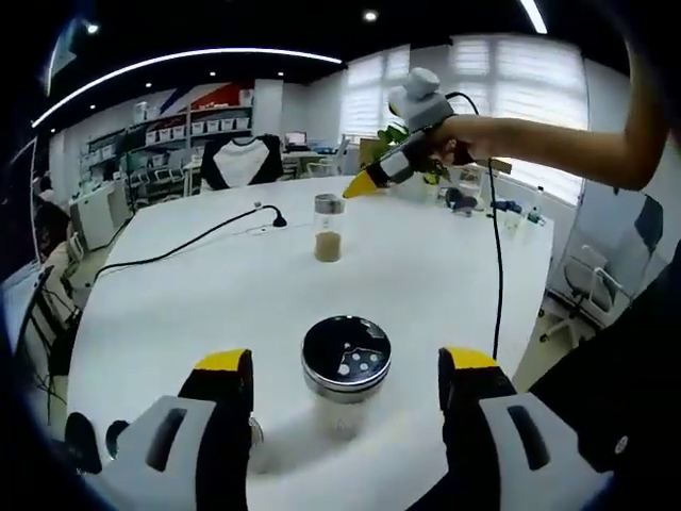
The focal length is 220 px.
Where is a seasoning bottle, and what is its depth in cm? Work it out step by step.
Location: (330, 207)
Opposite edges: (314, 227), (340, 228)
Size in pixels = sqrt((340 - 314)**2 + (228 - 227)**2) = 26 px
Actual size ~ 5.0 cm
Depth = focal length * actual size / size in pixels = 220 * 5.0 / 26 = 42.3 cm
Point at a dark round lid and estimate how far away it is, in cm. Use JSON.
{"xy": [346, 348], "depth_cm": 12.0}
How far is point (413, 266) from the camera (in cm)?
44.5
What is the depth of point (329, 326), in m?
0.135
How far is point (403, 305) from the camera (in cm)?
33.9
